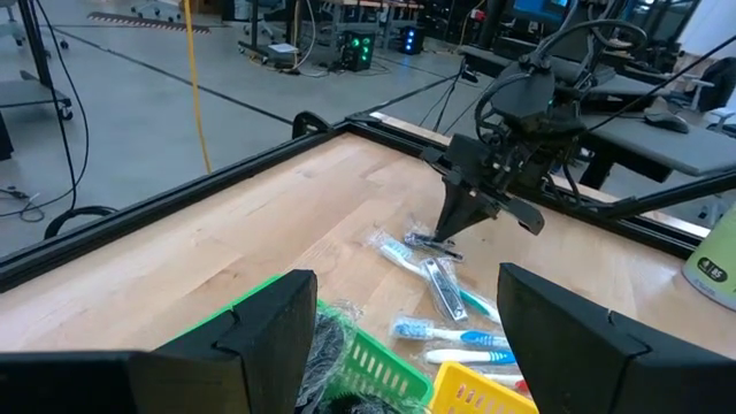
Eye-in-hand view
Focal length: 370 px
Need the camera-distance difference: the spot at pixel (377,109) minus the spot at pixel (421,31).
About -6.9 feet.
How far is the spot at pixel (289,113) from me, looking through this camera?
About 10.3 feet.
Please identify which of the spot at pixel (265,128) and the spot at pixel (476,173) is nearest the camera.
The spot at pixel (476,173).
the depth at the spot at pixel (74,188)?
About 5.6 feet.
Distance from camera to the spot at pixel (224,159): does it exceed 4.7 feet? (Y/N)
Y.
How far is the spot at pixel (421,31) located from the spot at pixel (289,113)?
About 11.5 feet.
